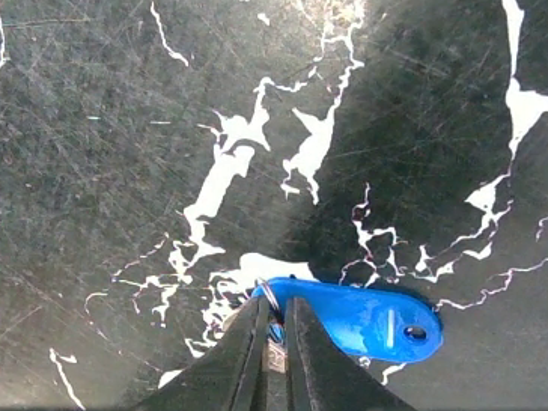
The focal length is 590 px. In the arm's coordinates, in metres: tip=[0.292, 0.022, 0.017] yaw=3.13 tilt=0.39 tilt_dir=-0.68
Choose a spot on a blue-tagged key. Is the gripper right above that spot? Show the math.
Blue-tagged key: at (377, 324)
Spot straight below the gripper: (281, 300)
Offset right in the image ~ 0.025 m
Offset up in the image ~ 0.000 m
Image right, in the arm's axes = (cos(yaw), sin(yaw)) = (cos(3.13), sin(3.13)) = (-1.000, 0.012)
Image up, in the arm's axes = (-sin(yaw), cos(yaw)) = (-0.012, -1.000)
Move = offset right * image right + offset up * image up = 0.025 * (-1.000, 0.012) + 0.000 * (-0.012, -1.000) = (-0.025, 0.000) m
Goal = tip + move = (0.292, 0.022) + (-0.025, 0.000) = (0.267, 0.022) m
Distance to move = sqrt((-0.025)**2 + 0.000**2) = 0.025 m
Lined up (within 0.02 m)? 0.025 >= 0.02, so no
